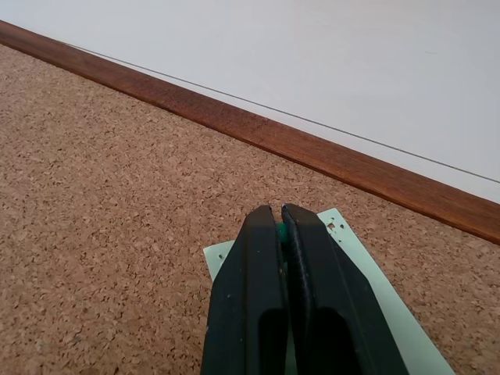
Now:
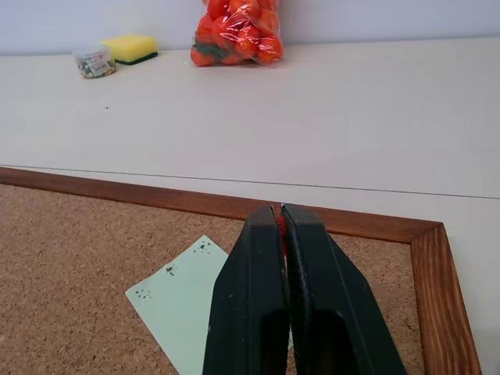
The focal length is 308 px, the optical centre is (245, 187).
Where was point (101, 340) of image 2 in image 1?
[130, 340]
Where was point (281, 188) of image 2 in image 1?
[403, 150]
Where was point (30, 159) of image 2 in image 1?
[60, 28]
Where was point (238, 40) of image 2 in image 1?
out of view
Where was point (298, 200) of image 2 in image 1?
[430, 175]
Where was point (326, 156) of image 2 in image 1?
[467, 119]
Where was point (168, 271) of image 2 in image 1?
hidden
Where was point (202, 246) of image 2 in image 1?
hidden
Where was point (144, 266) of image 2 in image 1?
[205, 227]
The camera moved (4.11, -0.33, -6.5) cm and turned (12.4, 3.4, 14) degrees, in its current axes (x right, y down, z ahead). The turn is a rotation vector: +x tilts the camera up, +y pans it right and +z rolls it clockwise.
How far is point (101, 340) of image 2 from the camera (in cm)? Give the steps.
Same point in image 1: (130, 340)
Lens distortion: small
Corrected for the turn = (130, 340) rotated by (-12.4, -3.4, -14) degrees = (146, 472)
Disparity in y = 472 - 340 = 132 px
Pixels from centre = 472 - 187 = 285 px
Depth = (focal length * move down - pixels from centre * move ahead) / disparity = (308 * (-0.33) - 285 * (-6.5)) / 132 = (-101.64 - (-1852.5)) / 132 = 1750.86 / 132 = 13.3 cm
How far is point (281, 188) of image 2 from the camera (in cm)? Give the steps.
Same point in image 1: (403, 150)
Lens distortion: small
Corrected for the turn = (403, 150) rotated by (-12.4, -3.4, -14) degrees = (374, 183)
Disparity in x = 374 - 281 = 93 px
Pixels from centre = 374 - 245 = 129 px
Depth = (focal length * move right - pixels from centre * move ahead) / disparity = (308 * 4.11 - 129 * (-6.5)) / 93 = (1265.88 - (-838.5)) / 93 = 2104.38 / 93 = 22.6 cm
